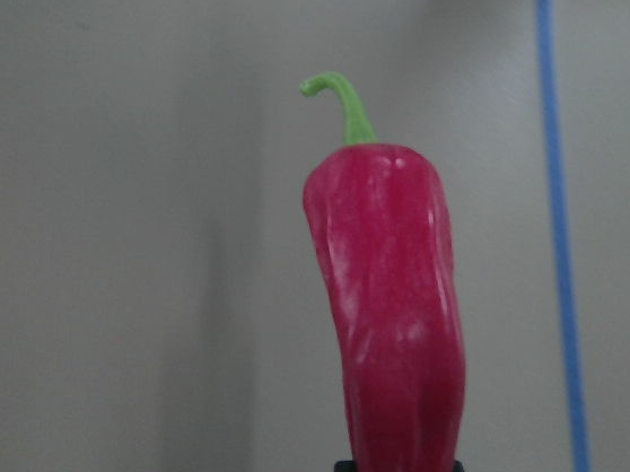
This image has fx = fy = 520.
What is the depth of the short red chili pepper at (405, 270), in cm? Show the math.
Physical size ≈ 3.1 cm
Endpoints: (326, 286), (451, 261)
Size in the image = √((451 − 326)² + (286 − 261)²) = 127 px
Distance = focal length × physical size ÷ size in the image = 520 × 3.1 ÷ 127 = 12.7 cm
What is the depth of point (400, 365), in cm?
11.2
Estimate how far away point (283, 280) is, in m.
0.292
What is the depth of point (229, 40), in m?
0.310
